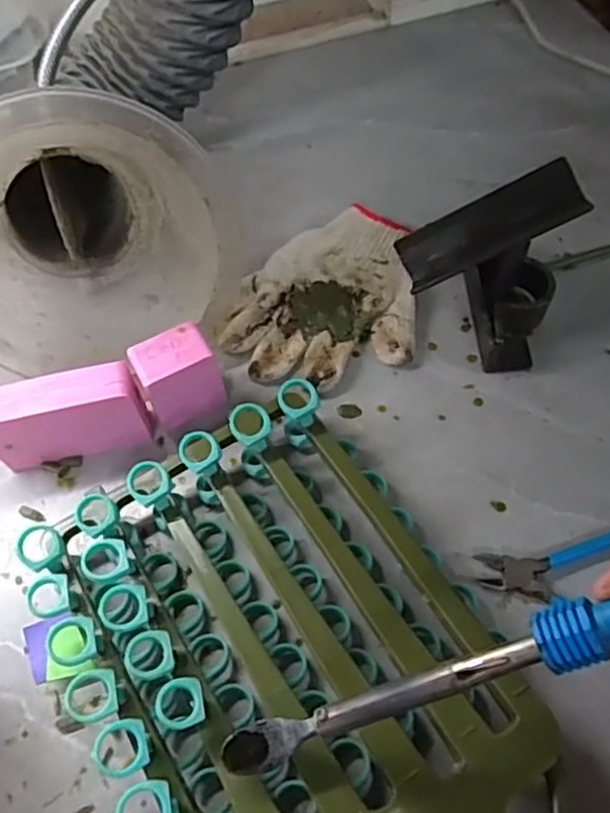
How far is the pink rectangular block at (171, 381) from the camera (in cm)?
49.9
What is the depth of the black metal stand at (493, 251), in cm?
51.3
